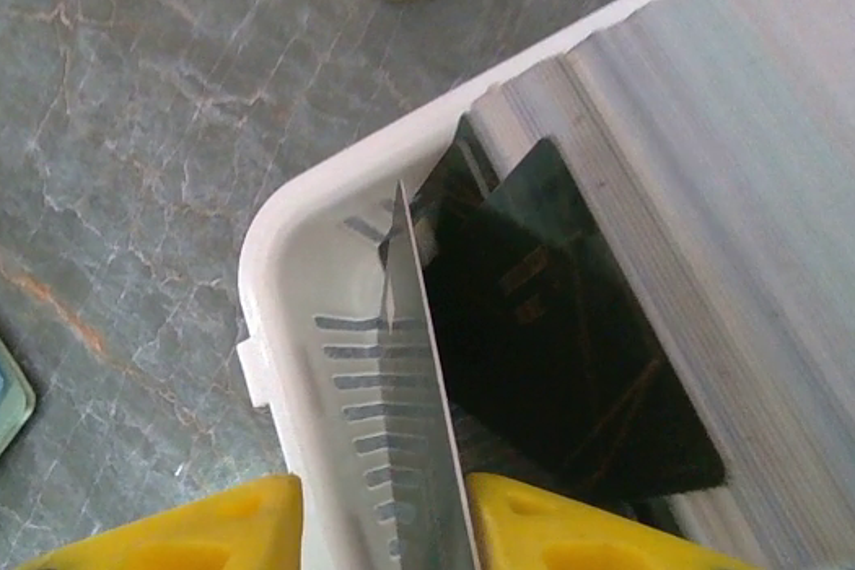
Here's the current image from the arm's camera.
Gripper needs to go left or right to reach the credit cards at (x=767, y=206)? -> Right
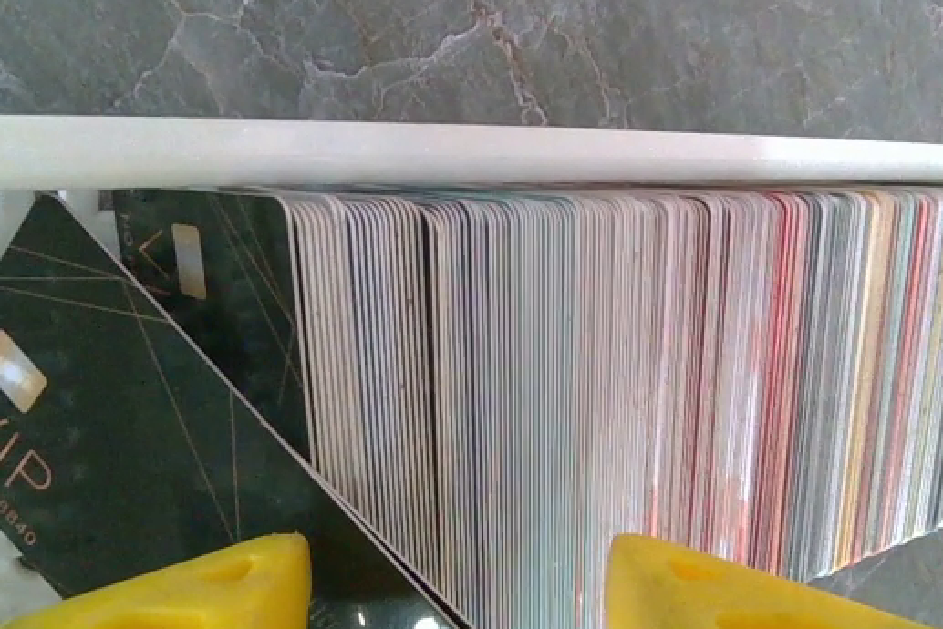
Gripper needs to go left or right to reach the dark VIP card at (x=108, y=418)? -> Left
